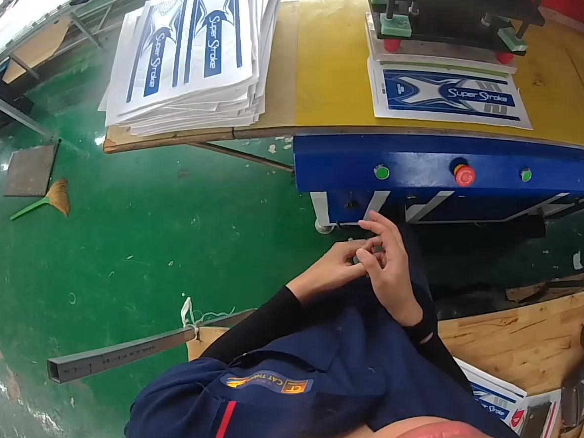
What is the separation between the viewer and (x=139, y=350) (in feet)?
1.527

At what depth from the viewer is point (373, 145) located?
0.497 metres

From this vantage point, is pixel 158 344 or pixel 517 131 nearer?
pixel 517 131

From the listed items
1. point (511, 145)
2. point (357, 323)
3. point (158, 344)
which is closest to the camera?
point (357, 323)

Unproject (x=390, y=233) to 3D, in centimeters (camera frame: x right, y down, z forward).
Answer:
(13.9, 2.1, 41.8)

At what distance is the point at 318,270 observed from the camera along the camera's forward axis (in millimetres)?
453

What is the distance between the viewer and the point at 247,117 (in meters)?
0.482

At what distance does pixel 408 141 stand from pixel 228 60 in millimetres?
322

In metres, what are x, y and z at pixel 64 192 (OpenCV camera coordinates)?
(-1.625, -0.183, 1.727)

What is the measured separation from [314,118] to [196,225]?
121.1 centimetres

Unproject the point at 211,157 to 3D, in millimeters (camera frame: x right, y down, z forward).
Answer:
(-453, -342, 1647)

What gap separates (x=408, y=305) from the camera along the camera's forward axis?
396mm

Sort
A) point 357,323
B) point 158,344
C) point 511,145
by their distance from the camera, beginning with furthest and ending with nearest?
point 158,344 → point 511,145 → point 357,323

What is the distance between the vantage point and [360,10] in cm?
53.9

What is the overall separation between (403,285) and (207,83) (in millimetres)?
402

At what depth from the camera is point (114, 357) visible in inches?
15.33

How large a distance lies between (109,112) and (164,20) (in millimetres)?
216

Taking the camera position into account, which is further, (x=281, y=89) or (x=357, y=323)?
(x=281, y=89)

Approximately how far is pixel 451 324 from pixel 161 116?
2.457 feet

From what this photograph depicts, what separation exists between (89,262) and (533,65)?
7.366ft

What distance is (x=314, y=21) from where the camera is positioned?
0.542 metres

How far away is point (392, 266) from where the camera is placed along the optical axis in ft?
1.310

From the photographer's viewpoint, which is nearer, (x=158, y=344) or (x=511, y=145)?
(x=511, y=145)
